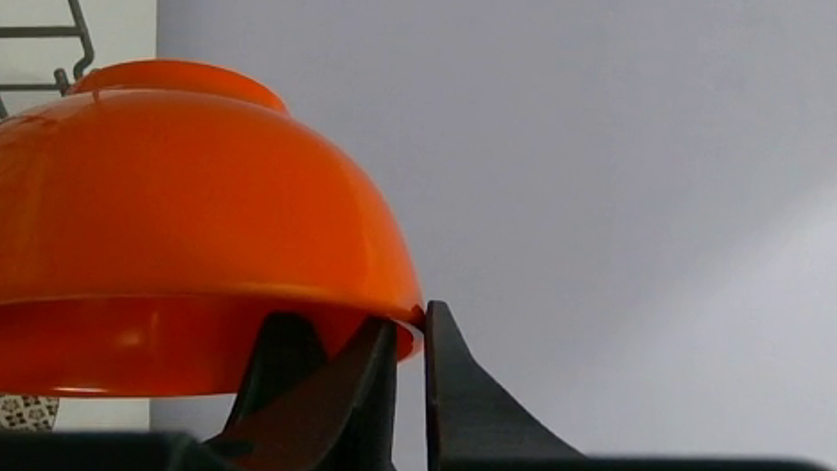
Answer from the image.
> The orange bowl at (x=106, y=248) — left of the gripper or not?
Yes.
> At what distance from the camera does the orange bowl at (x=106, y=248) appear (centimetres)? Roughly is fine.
10 cm.
